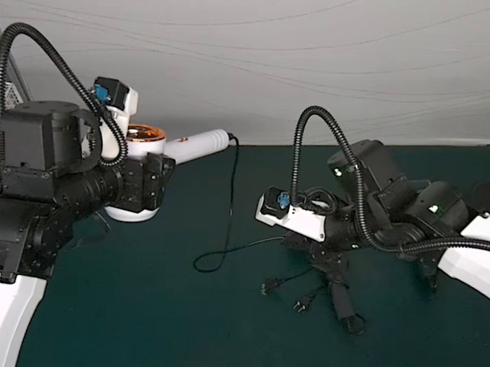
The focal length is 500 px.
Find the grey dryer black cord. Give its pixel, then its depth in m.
(302, 307), 0.955 m
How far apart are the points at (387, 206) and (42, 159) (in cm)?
35.6
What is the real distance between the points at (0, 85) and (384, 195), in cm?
39.6
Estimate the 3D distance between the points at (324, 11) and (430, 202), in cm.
61.4
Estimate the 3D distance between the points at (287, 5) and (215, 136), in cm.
38.7
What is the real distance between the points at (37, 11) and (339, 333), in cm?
85.7
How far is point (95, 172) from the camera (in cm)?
54.0
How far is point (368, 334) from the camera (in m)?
0.92
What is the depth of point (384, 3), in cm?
98.7
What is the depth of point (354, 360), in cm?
91.3
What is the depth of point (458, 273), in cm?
50.8
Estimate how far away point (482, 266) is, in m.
0.49
